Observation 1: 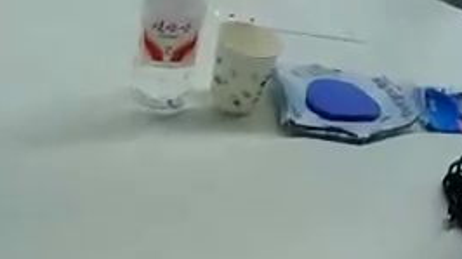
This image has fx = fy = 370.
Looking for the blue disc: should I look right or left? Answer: right
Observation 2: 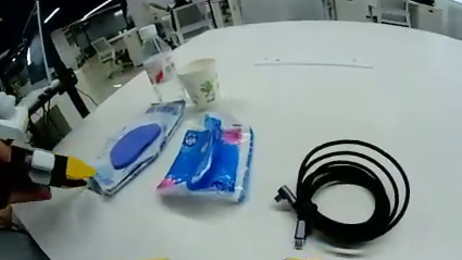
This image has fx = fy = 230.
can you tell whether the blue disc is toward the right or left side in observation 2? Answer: left
